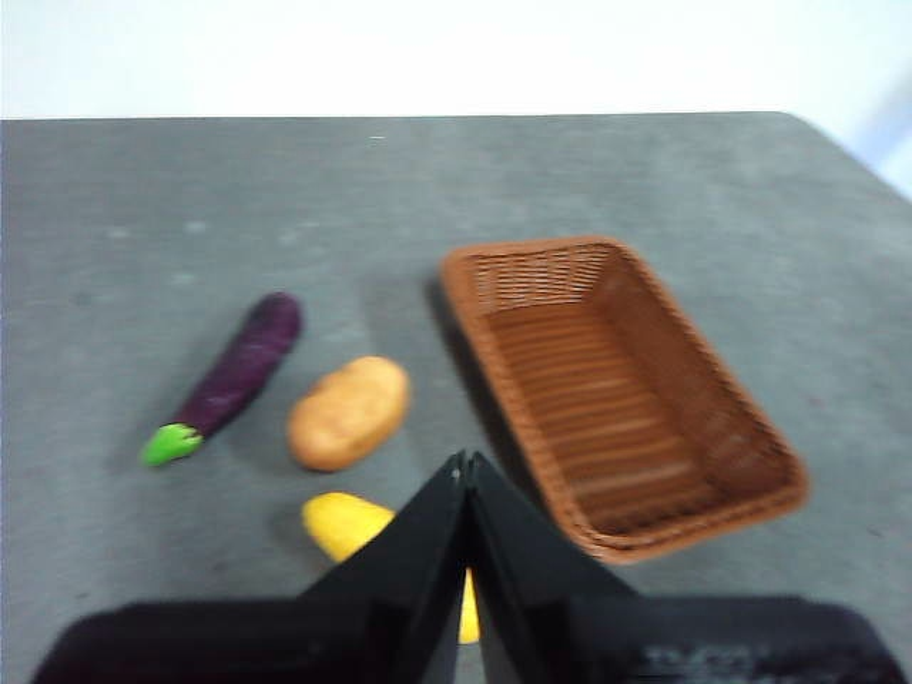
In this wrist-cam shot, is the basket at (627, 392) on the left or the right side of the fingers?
right
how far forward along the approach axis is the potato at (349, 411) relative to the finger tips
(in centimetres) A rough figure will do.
27 centimetres
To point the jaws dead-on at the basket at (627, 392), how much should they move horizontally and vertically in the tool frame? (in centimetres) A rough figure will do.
right 14 centimetres; down 16 centimetres
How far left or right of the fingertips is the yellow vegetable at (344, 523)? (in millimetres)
left 74 millimetres
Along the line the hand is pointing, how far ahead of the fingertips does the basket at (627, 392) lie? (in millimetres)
394 millimetres
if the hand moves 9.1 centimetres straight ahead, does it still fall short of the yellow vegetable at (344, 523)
yes
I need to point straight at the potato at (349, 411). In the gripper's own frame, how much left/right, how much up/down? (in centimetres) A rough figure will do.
left 8 centimetres; down 12 centimetres
